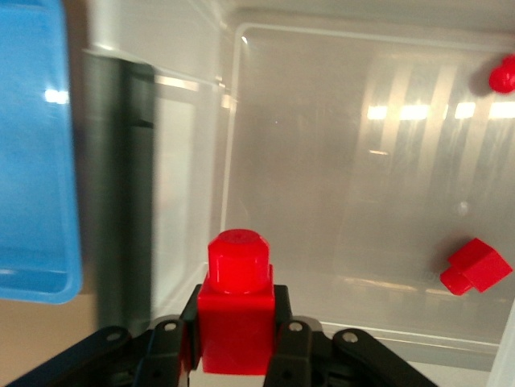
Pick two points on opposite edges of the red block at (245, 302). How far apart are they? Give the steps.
True size ≈ 3.2 cm
Endpoints: (197, 302), (274, 302)
Size in the image = 274 - 197 = 77 px
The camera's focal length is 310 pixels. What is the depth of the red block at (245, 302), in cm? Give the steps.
Distance from the camera = focal length × true size / size in the image = 310 × 3.2 / 77 = 12.9 cm
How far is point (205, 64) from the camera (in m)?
0.272
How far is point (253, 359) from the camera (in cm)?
13.1
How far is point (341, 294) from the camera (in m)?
0.351
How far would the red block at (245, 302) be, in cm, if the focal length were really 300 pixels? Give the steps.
Distance from the camera = focal length × true size / size in the image = 300 × 3.2 / 77 = 12.5 cm
